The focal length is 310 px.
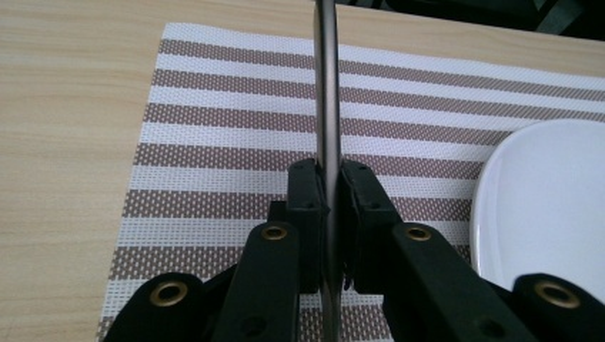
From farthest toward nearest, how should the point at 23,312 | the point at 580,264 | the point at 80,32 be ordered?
the point at 80,32
the point at 580,264
the point at 23,312

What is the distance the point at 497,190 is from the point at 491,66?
118mm

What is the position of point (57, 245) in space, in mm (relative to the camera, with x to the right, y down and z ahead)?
(-85, 26, 107)

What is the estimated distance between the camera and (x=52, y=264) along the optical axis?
10.4cm

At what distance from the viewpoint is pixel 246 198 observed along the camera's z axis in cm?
12.8

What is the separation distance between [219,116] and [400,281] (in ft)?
0.368

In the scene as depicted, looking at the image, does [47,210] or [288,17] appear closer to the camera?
[47,210]

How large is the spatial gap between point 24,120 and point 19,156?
0.059ft

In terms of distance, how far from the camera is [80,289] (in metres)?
0.101

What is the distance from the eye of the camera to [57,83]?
14.0cm

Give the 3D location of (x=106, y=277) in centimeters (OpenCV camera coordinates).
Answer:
(-6.7, 3.6, 10.5)

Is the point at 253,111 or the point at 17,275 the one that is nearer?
the point at 17,275

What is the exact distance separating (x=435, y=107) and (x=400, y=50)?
49 mm

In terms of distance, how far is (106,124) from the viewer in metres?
0.134

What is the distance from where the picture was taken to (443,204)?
14.5 cm

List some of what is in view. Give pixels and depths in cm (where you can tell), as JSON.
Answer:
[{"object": "thin metal knife", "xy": [327, 107]}, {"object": "placemat", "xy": [229, 143], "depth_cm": 14.0}]

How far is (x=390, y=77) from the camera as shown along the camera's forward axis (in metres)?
0.185

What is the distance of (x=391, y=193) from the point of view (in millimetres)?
142
